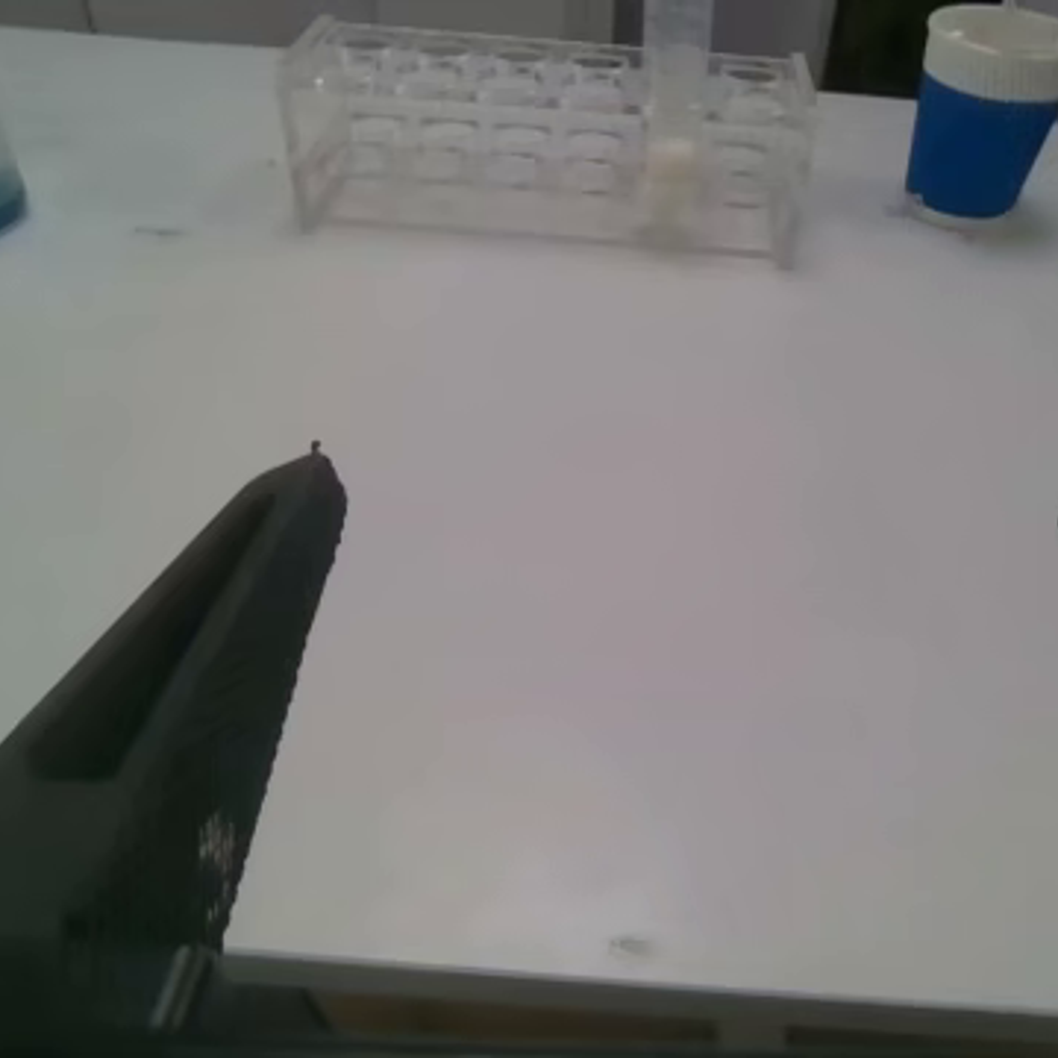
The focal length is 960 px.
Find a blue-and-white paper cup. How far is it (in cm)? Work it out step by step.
Pixel: (1006, 57)
Opposite edges: (917, 106), (1051, 126)
Apparent size = √((1051 - 917)² + (126 - 106)²) = 135 px
True size ≈ 6.4 cm
Distance from the camera = focal length · true size / apparent size = 960 · 6.4 / 135 = 45.5 cm
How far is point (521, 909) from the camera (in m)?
0.226
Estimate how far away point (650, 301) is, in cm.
42.3
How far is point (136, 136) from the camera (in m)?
0.521
